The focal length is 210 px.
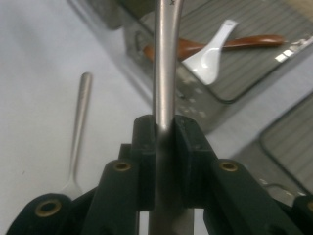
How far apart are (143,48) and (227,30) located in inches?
4.65

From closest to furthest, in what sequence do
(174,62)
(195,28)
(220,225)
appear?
(220,225)
(174,62)
(195,28)

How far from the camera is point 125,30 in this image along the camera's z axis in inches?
9.14

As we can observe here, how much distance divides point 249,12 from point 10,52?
33.4 cm

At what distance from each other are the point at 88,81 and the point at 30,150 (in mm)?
101

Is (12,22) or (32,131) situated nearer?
(32,131)

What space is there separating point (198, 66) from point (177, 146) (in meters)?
0.18

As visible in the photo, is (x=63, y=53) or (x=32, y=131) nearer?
(x=32, y=131)

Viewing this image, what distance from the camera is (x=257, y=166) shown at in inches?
8.68

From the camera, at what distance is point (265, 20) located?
0.30m

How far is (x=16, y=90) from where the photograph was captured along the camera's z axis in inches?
9.74

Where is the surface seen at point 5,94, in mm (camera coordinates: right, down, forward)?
(-182, -28, 245)

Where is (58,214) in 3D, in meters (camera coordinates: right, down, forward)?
(-0.025, 0.025, 0.052)

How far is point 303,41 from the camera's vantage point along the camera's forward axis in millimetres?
289

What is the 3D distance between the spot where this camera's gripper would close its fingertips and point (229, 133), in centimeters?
14.4

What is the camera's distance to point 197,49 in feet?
0.86

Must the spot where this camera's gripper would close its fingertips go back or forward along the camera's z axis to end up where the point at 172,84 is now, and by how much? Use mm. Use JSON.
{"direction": "back", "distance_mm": 22}

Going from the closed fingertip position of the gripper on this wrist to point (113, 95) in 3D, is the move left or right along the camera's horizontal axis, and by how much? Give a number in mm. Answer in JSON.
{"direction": "left", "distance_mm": 53}

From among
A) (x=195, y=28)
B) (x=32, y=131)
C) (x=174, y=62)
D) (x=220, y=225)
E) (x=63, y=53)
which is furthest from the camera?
(x=195, y=28)

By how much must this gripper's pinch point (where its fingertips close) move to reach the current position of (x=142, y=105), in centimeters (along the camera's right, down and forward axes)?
(-1.9, -2.1, 13.2)

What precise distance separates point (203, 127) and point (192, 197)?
0.486 ft

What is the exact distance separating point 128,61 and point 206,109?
0.13 meters

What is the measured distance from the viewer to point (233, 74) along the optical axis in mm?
264

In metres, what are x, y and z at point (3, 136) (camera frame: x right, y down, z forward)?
(-0.169, 0.021, 0.224)

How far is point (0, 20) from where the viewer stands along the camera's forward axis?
0.29 metres

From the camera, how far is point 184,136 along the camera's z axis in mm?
79

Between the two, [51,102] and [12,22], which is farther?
[12,22]
